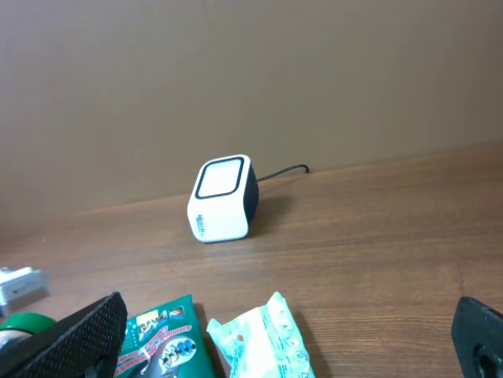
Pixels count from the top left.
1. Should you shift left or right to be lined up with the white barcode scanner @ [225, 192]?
My answer: left.
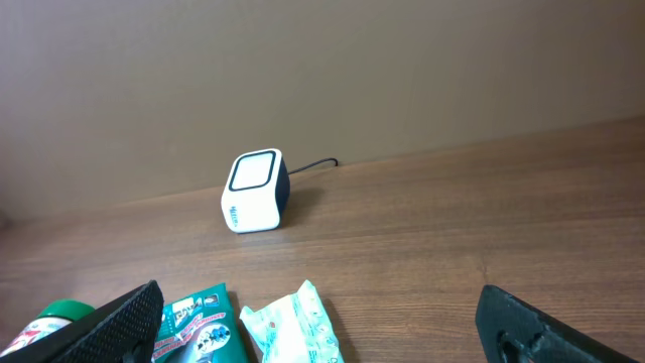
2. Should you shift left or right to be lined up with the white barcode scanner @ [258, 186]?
My answer: left.
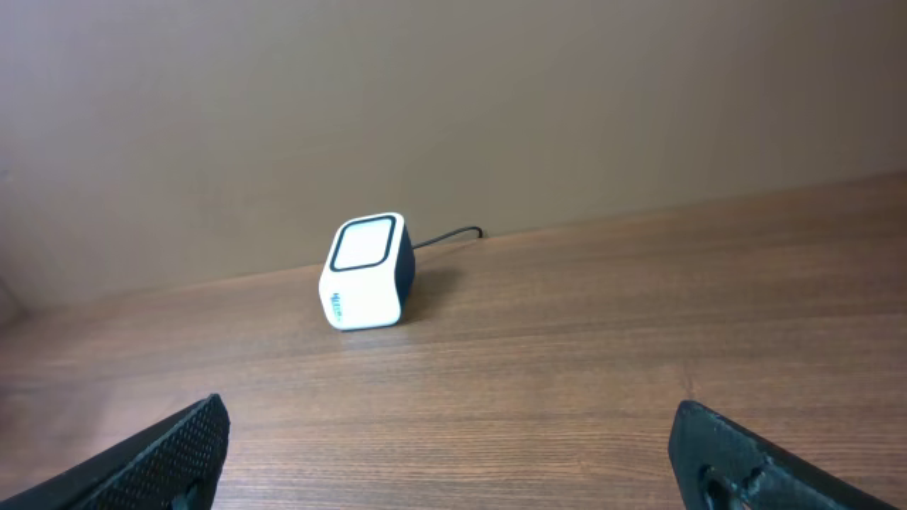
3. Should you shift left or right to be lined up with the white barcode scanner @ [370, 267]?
My answer: left.
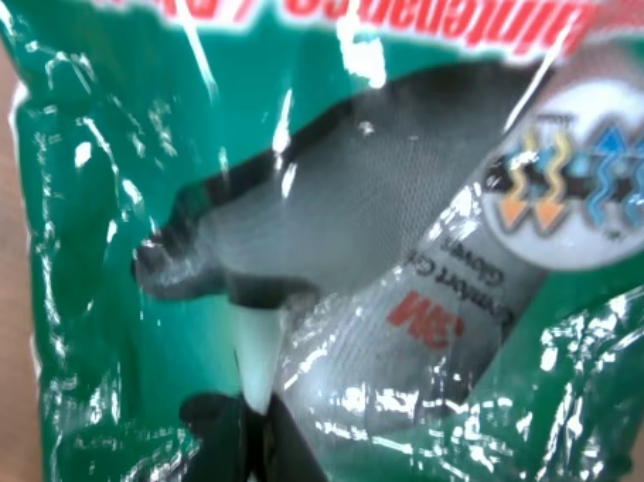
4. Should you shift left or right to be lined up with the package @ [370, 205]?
My answer: right.
